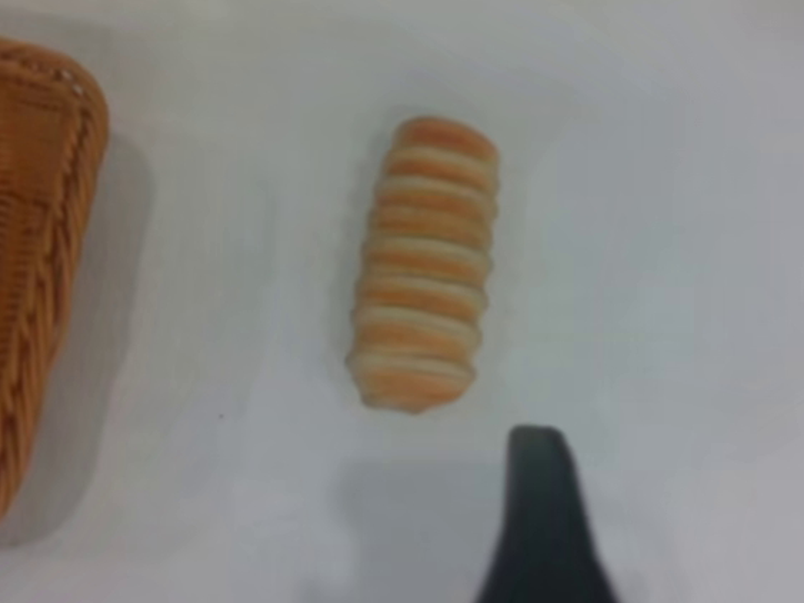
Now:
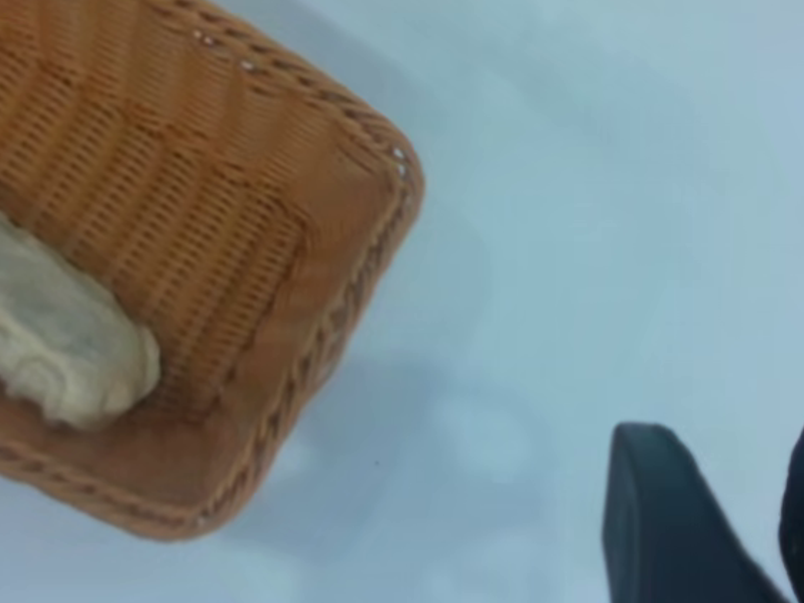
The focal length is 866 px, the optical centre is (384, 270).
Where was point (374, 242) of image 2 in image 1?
[67, 169]
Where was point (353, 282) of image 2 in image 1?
[59, 217]
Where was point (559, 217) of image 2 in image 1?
[318, 110]
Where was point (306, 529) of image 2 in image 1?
[161, 513]
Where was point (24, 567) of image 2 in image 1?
out of view
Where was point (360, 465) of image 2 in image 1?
[197, 426]
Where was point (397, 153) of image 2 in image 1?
[66, 75]
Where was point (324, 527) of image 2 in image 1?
[180, 504]
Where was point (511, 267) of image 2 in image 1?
[288, 175]
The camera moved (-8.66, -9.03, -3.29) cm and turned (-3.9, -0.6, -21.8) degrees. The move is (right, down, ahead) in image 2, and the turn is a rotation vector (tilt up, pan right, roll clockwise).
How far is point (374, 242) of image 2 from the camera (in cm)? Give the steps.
Same point in image 1: (67, 169)
Lens distortion: small
Without the rotation = (67, 169) rotated by (3.9, 0.6, 21.8) degrees = (144, 0)
Disparity in y = 0 − 242 = -242 px
Pixels from centre = 0 − 270 = -270 px
Depth = (focal length × move down − pixels from centre × move ahead) / disparity = (866 × (-9.03) − (-270) × (-3.29)) / (-242) = (-7819.98 − 888.3) / (-242) = -8708.28 / (-242) = 36.0 cm
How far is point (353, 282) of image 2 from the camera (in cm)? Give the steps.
Same point in image 1: (59, 217)
Lens distortion: small
Without the rotation = (59, 217) rotated by (3.9, 0.6, 21.8) degrees = (120, 43)
Disparity in y = 43 − 282 = -239 px
Pixels from centre = 43 − 270 = -227 px
Depth = (focal length × move down − pixels from centre × move ahead) / disparity = (866 × (-9.03) − (-227) × (-3.29)) / (-239) = (-7819.98 − 746.83) / (-239) = -8566.81 / (-239) = 35.8 cm
